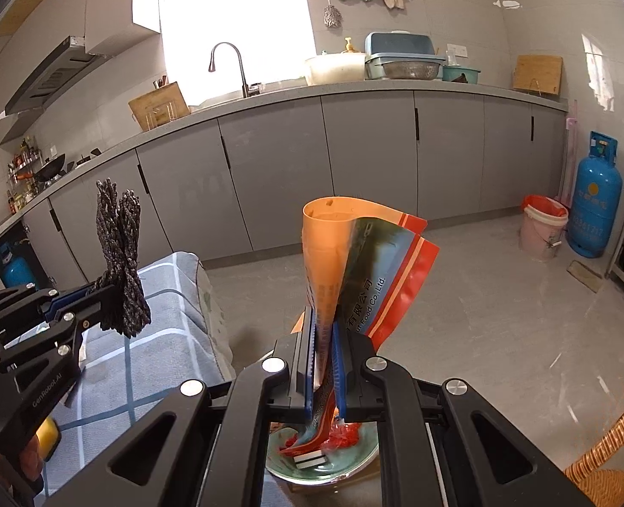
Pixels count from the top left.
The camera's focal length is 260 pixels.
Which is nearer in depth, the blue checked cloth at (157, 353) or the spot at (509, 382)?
The blue checked cloth at (157, 353).

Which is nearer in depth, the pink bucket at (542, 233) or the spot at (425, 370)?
The spot at (425, 370).

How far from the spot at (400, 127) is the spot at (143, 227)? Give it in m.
1.310 meters.

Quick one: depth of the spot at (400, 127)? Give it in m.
0.988 meters.

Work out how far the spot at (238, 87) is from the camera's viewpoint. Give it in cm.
129.9 centimeters.

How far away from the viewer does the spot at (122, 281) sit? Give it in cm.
14.7 centimeters.

